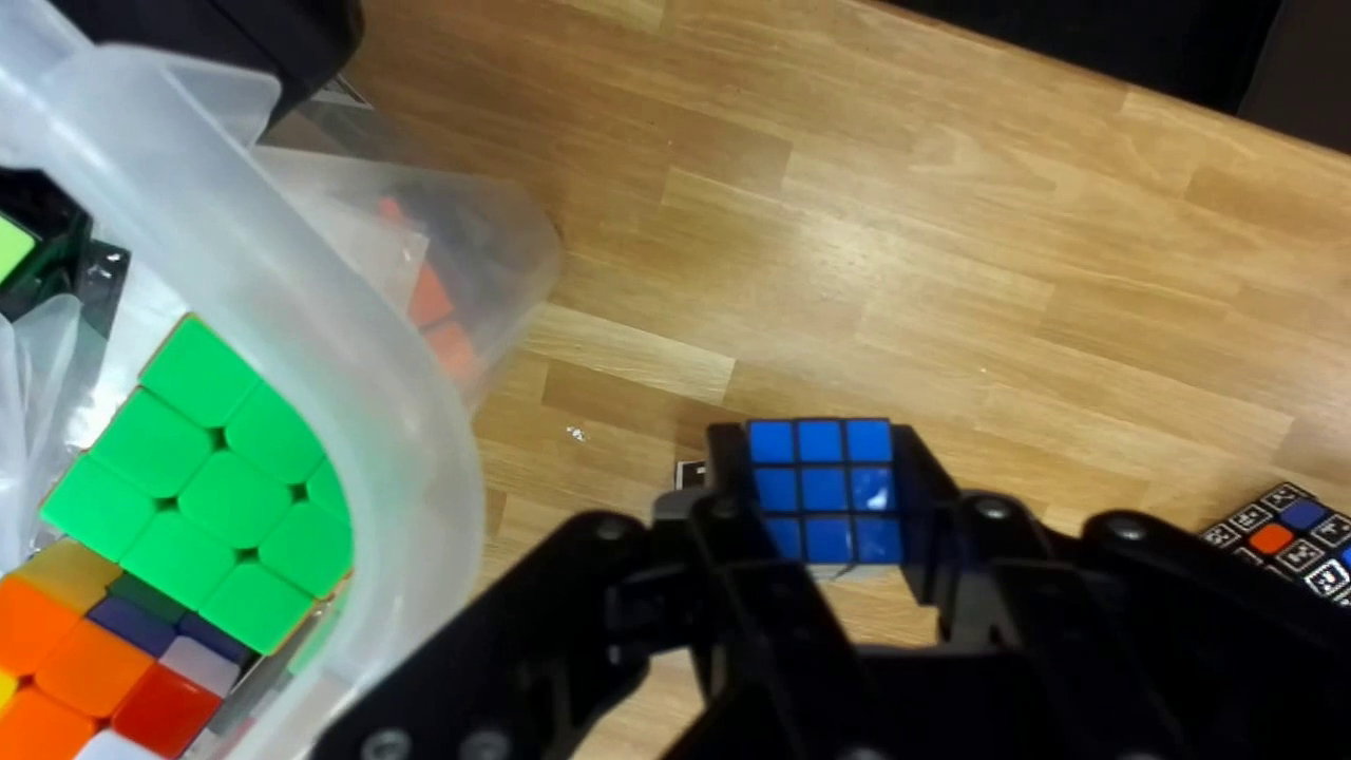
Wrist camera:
In this photo, the way the green cube at (255, 608) must go, left or right, to reach the plastic bag at (49, 341) is left.
Toward the plastic bag at (49, 341), the green cube at (255, 608) must move in the image in this vertical direction: up.
